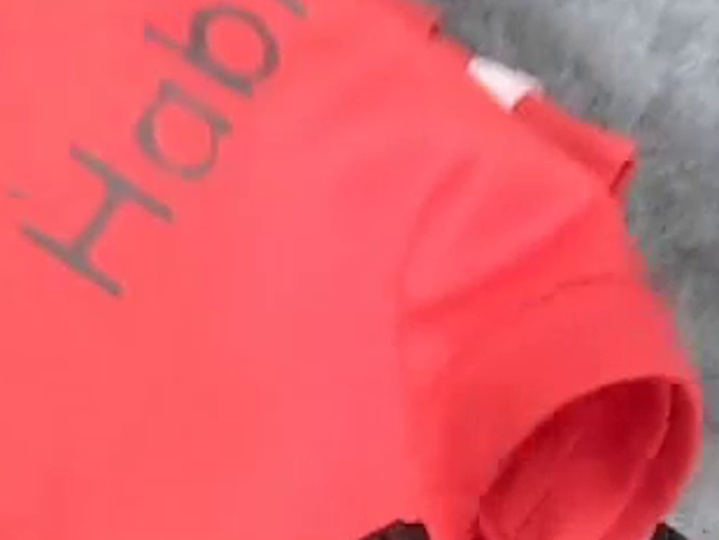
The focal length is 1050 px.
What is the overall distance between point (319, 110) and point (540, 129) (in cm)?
3.7

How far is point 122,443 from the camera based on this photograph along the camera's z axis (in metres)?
0.188

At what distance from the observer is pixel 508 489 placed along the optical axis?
17.2 centimetres

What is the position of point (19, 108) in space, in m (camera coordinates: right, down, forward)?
(-0.055, -0.026, 0.184)

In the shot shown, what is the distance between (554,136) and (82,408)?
0.306ft

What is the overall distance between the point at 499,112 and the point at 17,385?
0.094 meters

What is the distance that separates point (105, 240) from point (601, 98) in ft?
0.287

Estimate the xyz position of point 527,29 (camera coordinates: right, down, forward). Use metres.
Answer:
(0.028, -0.040, 0.181)

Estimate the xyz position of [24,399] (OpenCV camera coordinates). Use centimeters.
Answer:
(-5.7, 2.2, 18.8)

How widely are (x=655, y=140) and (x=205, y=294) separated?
8.2cm

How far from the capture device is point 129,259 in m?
0.185

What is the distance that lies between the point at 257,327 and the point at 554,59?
0.225ft

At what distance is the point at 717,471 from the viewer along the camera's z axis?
0.187 metres

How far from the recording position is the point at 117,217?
0.604ft

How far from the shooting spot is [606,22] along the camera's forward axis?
0.593 ft

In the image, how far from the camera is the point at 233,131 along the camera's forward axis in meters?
0.182

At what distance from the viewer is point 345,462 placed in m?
0.186

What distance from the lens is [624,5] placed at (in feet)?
0.592
